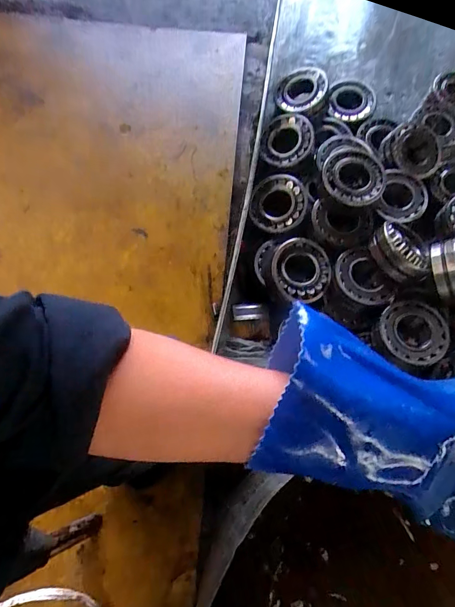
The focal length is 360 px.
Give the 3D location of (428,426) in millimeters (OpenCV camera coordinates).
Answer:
(123, 76, 218)

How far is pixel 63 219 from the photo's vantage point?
87.2cm

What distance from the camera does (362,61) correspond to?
912 millimetres

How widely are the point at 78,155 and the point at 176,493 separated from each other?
2.797 feet

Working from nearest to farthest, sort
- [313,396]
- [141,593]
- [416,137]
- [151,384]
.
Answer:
[313,396] → [151,384] → [141,593] → [416,137]

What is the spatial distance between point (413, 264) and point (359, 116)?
1.249ft

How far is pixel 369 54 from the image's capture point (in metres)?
0.915

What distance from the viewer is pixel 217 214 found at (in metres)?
0.869

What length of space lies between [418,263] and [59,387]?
601 mm

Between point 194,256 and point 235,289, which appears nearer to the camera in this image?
point 235,289

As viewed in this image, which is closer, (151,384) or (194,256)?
(151,384)

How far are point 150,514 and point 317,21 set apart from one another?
1.225 metres

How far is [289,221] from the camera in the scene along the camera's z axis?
2.268 ft

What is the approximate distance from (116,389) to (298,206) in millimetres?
547

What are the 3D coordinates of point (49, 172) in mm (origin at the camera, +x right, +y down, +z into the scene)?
(-514, -376, 1065)

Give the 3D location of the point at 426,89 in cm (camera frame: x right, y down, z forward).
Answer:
(47.3, -50.5, 87.2)

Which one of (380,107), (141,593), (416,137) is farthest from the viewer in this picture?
(380,107)

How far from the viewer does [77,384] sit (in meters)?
0.243

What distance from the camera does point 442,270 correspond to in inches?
24.59

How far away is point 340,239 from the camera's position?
665 millimetres

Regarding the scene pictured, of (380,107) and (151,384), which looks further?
(380,107)

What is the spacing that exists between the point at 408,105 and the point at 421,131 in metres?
0.177

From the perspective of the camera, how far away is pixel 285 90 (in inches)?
31.83
